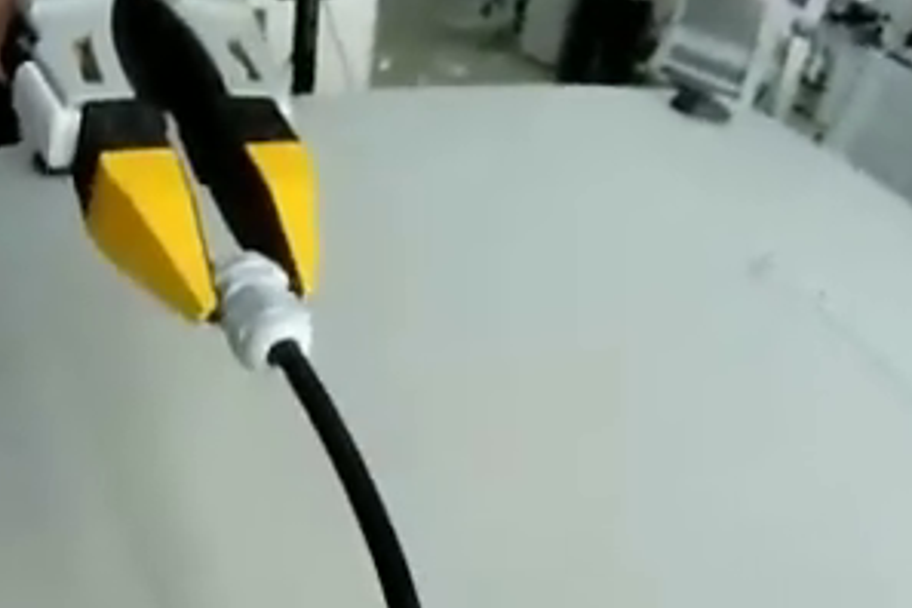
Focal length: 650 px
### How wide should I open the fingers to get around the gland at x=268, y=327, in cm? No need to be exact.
~2 centimetres

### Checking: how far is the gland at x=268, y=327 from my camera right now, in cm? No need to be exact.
~15 centimetres

